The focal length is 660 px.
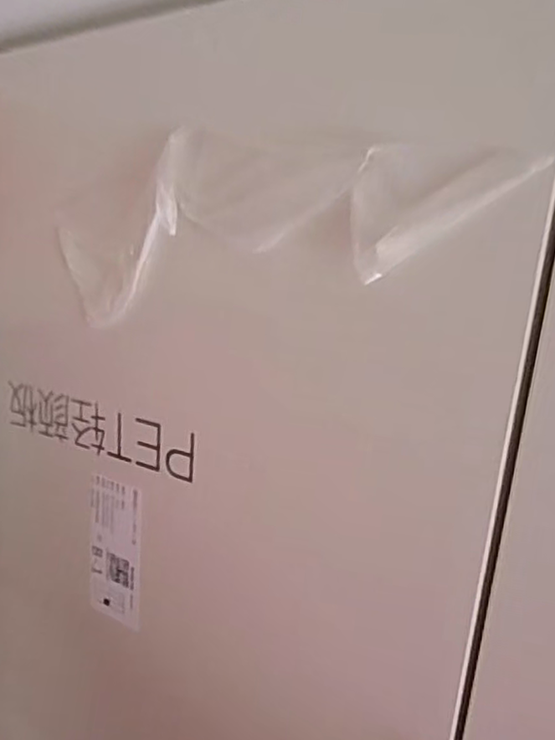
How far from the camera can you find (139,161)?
29.9cm

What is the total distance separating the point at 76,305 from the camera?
33.3 cm

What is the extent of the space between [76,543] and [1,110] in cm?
23.0

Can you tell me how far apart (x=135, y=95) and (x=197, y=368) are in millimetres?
115

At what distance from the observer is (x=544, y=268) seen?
0.672 ft

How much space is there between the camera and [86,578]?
1.152 ft

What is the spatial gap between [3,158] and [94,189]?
0.248 ft

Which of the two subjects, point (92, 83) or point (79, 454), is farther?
point (79, 454)

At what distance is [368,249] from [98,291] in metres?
0.149

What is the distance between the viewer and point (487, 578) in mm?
218

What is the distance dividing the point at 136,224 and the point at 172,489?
0.120 metres

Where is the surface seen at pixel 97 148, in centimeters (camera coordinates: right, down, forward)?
(-8.2, -9.7, 31.6)

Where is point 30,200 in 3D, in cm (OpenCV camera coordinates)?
(-12.7, -8.3, 34.9)

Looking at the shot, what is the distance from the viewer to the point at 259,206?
0.258 m

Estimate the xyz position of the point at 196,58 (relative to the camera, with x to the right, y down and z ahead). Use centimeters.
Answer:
(-3.2, -11.6, 27.4)

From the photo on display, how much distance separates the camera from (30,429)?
369 millimetres

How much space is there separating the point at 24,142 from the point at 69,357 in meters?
0.109

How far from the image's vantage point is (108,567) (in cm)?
33.9

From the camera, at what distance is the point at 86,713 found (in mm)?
365

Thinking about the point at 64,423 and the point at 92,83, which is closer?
the point at 92,83
